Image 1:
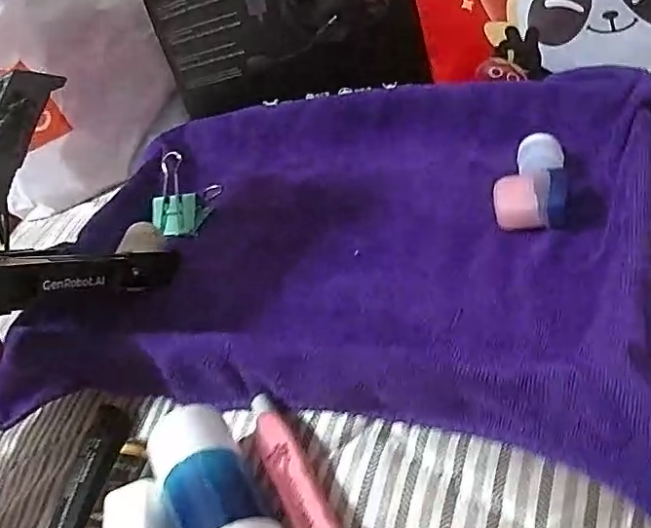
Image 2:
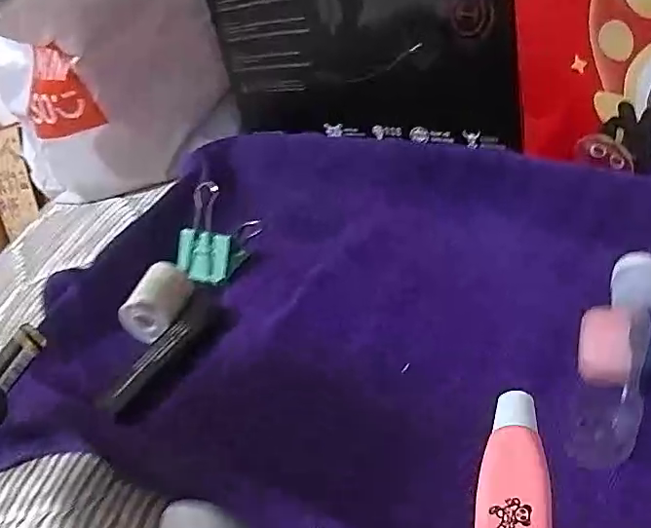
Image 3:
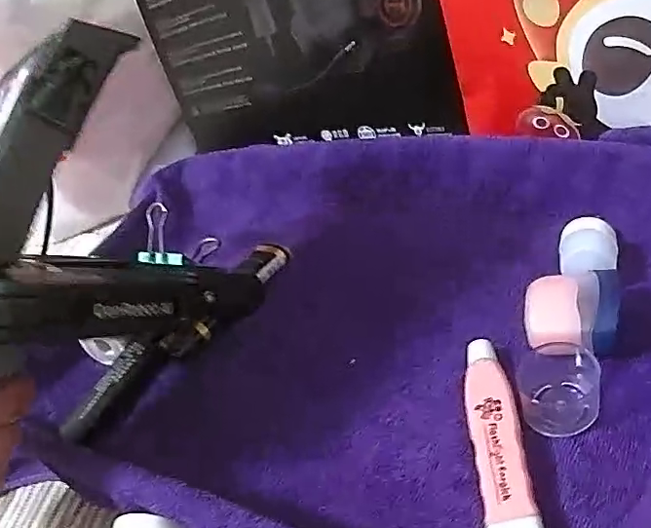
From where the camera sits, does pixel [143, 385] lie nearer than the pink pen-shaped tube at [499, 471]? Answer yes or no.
no
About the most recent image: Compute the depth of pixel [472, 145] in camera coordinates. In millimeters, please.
Depth: 280 millimetres.
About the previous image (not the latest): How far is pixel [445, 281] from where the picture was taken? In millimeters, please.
About 278 millimetres.
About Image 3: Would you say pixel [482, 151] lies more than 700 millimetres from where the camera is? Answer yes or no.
no
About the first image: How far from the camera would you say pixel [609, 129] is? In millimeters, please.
It's 287 millimetres away.
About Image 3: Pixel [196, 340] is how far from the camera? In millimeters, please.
Estimated at 283 millimetres.
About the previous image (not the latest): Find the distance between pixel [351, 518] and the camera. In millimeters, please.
Roughly 198 millimetres from the viewpoint.
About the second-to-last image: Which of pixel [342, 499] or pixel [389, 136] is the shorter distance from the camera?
pixel [342, 499]
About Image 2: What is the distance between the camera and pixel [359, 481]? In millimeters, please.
Estimated at 210 millimetres.
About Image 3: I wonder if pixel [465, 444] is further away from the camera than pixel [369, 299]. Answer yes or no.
no
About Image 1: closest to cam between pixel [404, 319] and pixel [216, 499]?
Pretty sure it's pixel [216, 499].
